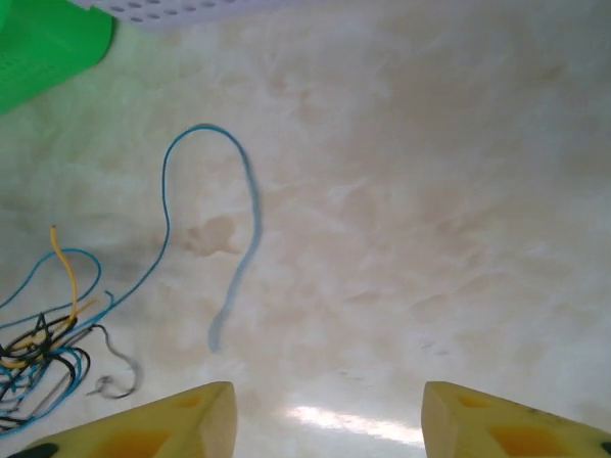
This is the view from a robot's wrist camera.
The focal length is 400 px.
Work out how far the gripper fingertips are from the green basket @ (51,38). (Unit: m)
0.30 m
